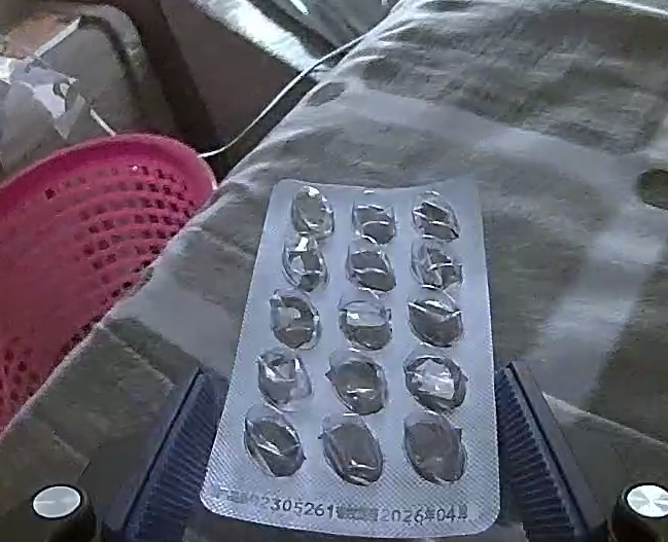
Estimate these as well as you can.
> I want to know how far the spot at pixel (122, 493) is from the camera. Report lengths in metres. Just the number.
0.081
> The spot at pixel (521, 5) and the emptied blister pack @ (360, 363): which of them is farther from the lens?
spot at pixel (521, 5)
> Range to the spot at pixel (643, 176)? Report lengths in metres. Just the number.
0.170
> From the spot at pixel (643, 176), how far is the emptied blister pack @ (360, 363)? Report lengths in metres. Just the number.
0.105
